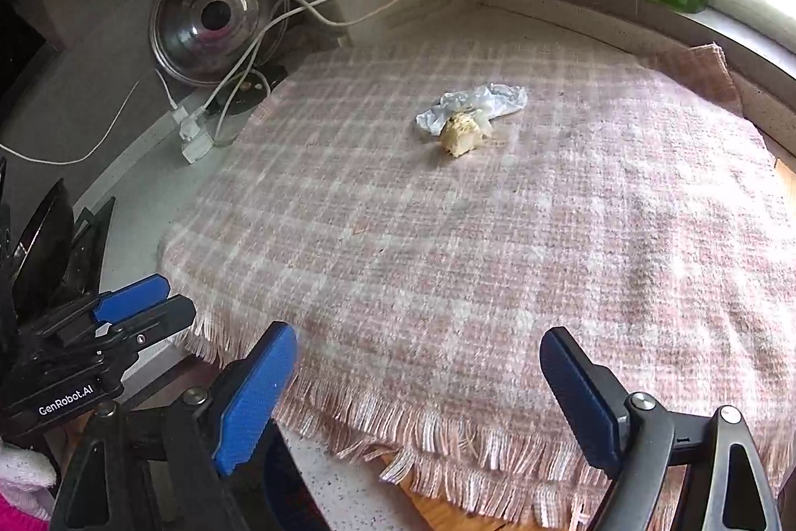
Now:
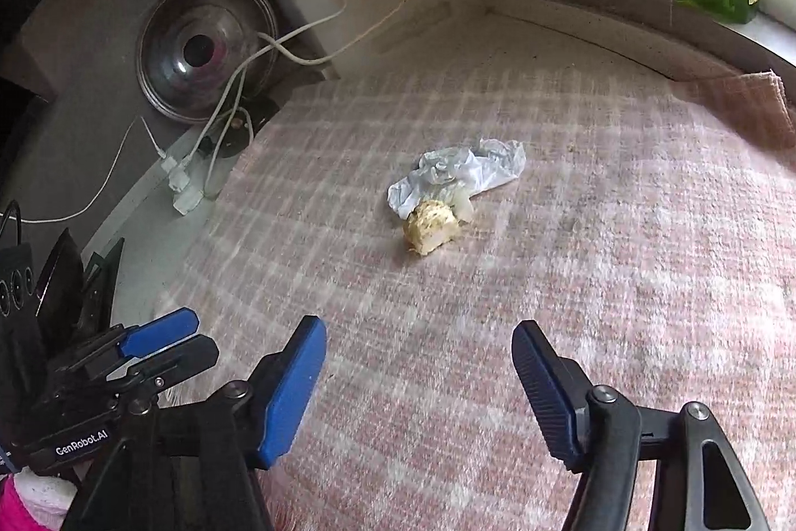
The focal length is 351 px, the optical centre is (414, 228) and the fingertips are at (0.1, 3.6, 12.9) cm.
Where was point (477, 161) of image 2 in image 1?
[491, 96]
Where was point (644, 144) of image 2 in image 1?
[617, 90]
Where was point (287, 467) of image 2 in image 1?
[341, 335]
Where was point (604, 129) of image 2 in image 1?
[585, 82]
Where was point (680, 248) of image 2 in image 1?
[651, 148]
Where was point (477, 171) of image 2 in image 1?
[492, 102]
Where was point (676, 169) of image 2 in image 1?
[642, 104]
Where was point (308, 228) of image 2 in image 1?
[340, 150]
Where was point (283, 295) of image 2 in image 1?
[321, 200]
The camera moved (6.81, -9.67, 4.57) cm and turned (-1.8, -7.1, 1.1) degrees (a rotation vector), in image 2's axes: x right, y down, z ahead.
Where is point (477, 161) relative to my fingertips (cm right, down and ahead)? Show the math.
Same point in image 1: (491, 96)
Lens distortion: too large to triangulate
Depth by eye ≈ 27.9 cm
Right of the camera = (x − centre x) × depth ÷ focal length = (477 − 414) × 27.9 ÷ 351 = 5.0 cm
Down from the camera = (y − centre y) × depth ÷ focal length = (161 − 228) × 27.9 ÷ 351 = -5.3 cm
Offset = (right, down, depth) − fingertips = (5.0, -5.3, 27.9) − (0.1, 3.6, 12.9) = (4.9, -8.9, 15.0) cm
Would the fingertips close on that exact spot? no
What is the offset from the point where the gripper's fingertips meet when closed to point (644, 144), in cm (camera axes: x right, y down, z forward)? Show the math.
Same point in image 1: (617, 90)
Lens distortion: too large to triangulate
Depth by eye ≈ 24.0 cm
Right of the camera ≈ 19.1 cm
Down from the camera ≈ -7.0 cm
Offset = (right, down, depth) − fingertips = (19.1, -7.0, 24.0) − (0.1, 3.6, 12.9) = (19.0, -10.6, 11.1) cm
Would the fingertips close on that exact spot? no
